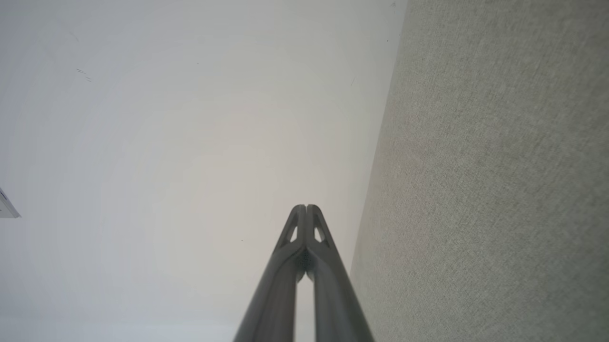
(1) How far off is the surface at (486, 175) from the surface at (472, 286) in inches? Reply in plain English.
Solution: 3.2 inches
(2) How far apart, point to point, are the surface at (530, 23) and the surface at (407, 123) in inches? Reply in plain English.
Solution: Close to 5.8 inches.
(3) In the actual world, the surface at (419, 317) is how far from the surface at (134, 173) in inches? Reply in plain English.
Solution: I'd say 24.9 inches.
(4) depth of the surface at (407, 123)
Report lengths in inches. Reply in plain English.
Solution: Estimated at 10.5 inches.
(5) What's the distance from my viewpoint to the surface at (472, 286) in inches? Reply in plain English.
Solution: Around 6.5 inches.
(6) Identify whichever of the surface at (530, 23) and the surface at (419, 317) lies farther from the camera. Reply in plain English.
Solution: I'd go with the surface at (419, 317).
(7) Tell me the distance from the viewpoint to the surface at (486, 175). Report lengths in inches. Reply in plain English.
Solution: It's about 6.0 inches away.
(8) Which one is closer to the lens, the surface at (407, 157) or the surface at (134, 173), in this image? Reply in plain English.
Solution: The surface at (407, 157) is in front.
